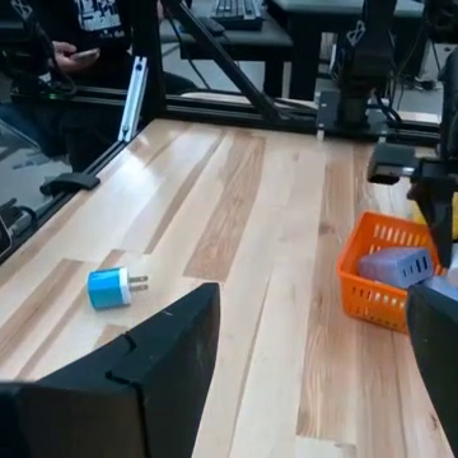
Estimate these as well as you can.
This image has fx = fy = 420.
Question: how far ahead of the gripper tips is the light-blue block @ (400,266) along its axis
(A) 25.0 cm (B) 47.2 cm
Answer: A

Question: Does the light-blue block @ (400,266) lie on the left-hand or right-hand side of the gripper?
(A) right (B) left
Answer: A

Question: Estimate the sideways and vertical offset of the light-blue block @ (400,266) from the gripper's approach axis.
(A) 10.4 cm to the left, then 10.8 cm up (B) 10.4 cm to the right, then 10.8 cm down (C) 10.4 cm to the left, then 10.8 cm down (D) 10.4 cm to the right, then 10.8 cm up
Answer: B

